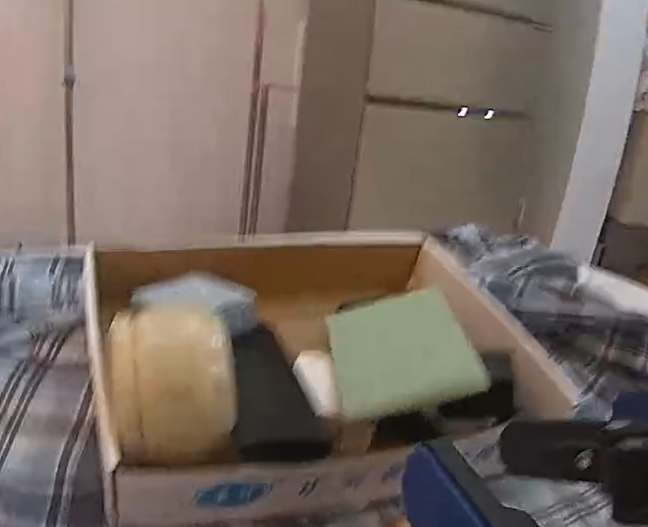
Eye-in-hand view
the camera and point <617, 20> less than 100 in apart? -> yes
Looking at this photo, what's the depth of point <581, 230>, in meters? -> 1.891
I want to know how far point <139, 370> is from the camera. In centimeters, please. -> 22.1
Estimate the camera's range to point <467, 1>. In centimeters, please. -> 132.1
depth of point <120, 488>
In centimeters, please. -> 20.6
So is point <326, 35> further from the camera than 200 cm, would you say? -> no
